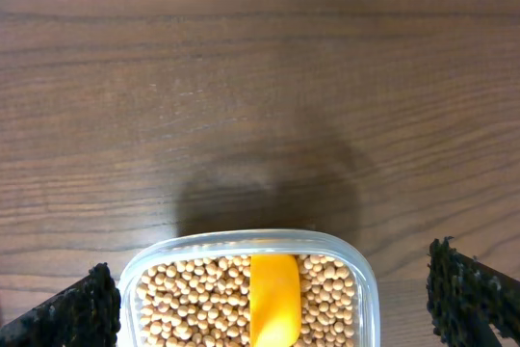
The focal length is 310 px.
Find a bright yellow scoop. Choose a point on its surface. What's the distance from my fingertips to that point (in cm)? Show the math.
Where the fingertips would meet: pixel (260, 286), depth ≈ 9.5 cm
Bright yellow scoop: pixel (275, 280), depth ≈ 18.8 cm
Ahead = object depth - fingertip depth = 18.8 - 9.5 = 9.3 cm
Right of the fingertips ≈ 0.9 cm
Down from the fingertips ≈ 3.1 cm
Distance = √(ahead² + right² + down²) = √(9.3² + 0.9² + 3.1²) = 9.8 cm
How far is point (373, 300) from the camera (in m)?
0.187
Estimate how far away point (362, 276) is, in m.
0.185
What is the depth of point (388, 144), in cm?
24.2
